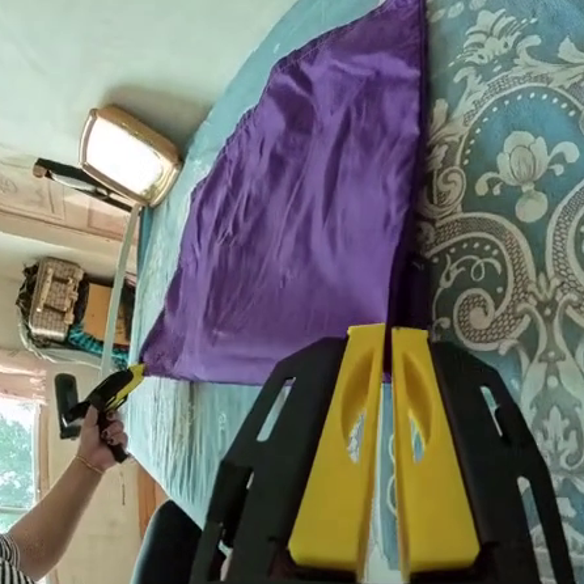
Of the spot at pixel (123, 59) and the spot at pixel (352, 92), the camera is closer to the spot at pixel (352, 92).
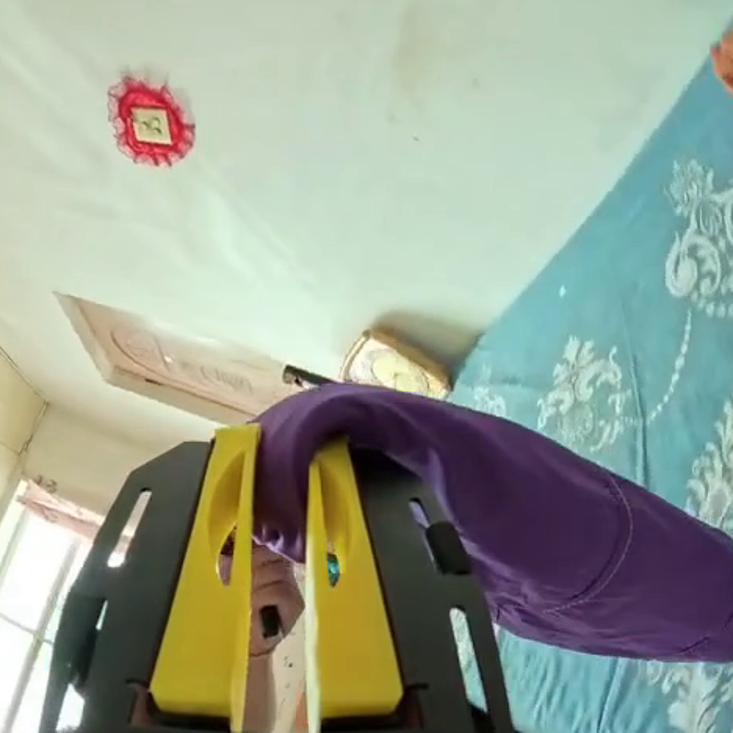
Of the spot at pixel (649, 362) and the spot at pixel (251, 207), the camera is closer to the spot at pixel (649, 362).
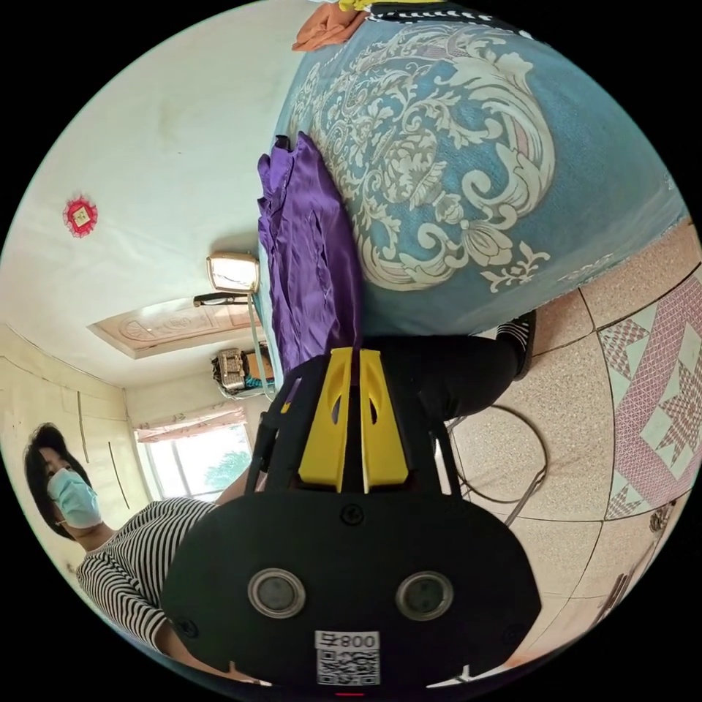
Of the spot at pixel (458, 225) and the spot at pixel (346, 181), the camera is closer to the spot at pixel (458, 225).
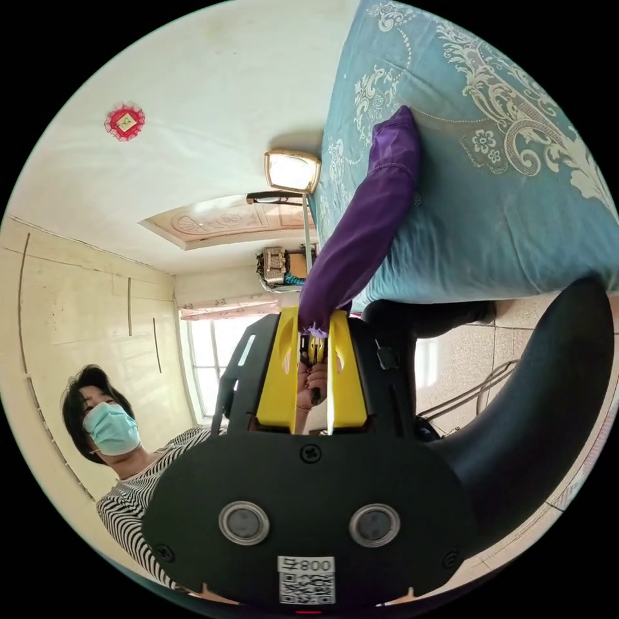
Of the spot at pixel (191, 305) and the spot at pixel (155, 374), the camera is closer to the spot at pixel (155, 374).
